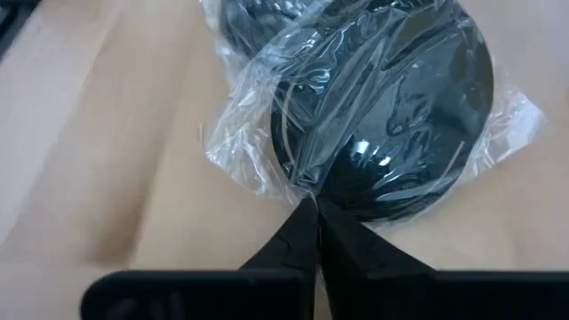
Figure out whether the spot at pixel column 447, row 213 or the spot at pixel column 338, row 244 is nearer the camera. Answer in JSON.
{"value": "spot at pixel column 338, row 244"}

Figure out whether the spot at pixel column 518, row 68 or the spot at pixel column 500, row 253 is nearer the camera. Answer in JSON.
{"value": "spot at pixel column 500, row 253"}

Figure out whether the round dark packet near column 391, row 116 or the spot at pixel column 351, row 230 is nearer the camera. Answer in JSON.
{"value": "spot at pixel column 351, row 230"}

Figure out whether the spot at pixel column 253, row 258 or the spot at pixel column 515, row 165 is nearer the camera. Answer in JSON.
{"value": "spot at pixel column 253, row 258"}

